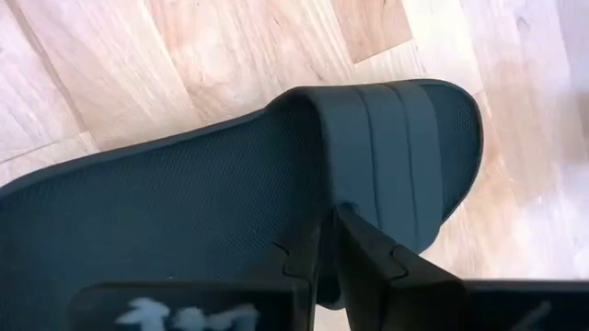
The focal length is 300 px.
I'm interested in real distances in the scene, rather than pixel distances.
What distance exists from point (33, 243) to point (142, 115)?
0.069 meters

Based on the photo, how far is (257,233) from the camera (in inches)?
5.96

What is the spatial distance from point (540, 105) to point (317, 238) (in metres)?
0.265

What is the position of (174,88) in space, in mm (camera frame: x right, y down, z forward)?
(-60, -39, 146)

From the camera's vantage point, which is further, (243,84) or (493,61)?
(493,61)

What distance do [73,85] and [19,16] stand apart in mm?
32

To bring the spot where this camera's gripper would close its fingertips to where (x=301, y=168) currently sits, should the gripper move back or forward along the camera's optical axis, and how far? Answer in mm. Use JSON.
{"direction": "forward", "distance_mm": 41}

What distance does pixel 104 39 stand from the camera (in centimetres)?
13.4

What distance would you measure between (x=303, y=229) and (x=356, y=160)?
0.183ft

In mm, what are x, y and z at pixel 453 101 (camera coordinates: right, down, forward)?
(100, -41, 187)

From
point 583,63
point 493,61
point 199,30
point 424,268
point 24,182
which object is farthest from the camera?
point 583,63

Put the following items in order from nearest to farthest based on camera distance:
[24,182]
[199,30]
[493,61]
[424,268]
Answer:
[424,268] → [24,182] → [199,30] → [493,61]

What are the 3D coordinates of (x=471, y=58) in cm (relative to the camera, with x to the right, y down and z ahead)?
(12.8, -7.8, 21.3)

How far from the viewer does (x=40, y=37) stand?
0.418 feet

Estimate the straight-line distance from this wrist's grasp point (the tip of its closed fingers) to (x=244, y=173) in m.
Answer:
0.055

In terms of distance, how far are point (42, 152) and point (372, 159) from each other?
0.148m

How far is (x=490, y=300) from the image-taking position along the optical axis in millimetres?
34

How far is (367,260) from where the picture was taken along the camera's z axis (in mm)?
67

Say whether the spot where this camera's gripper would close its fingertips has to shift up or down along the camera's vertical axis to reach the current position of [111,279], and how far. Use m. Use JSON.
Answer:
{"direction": "down", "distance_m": 0.033}

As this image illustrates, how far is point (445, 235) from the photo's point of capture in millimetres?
218

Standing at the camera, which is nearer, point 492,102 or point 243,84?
point 243,84

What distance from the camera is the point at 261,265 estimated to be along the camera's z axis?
6.3 cm

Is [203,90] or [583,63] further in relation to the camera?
[583,63]

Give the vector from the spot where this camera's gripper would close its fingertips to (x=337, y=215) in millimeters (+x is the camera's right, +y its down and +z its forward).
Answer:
(3, -3, -14)

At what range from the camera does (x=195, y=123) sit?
0.496 feet

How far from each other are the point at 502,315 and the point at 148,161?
13.6cm

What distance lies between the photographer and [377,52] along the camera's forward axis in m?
0.185
